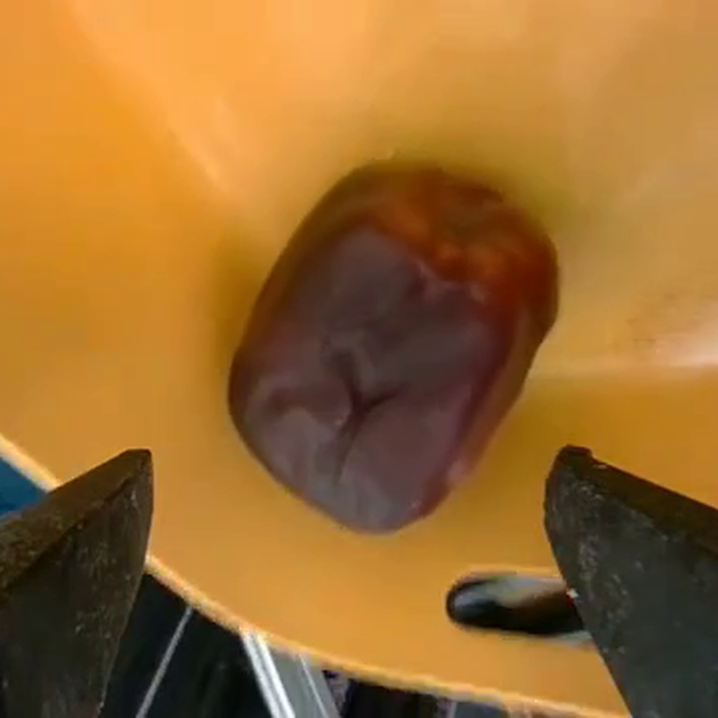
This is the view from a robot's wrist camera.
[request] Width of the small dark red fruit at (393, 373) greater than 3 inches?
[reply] no
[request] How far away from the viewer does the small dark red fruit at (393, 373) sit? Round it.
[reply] It's roughly 5 inches from the lens.
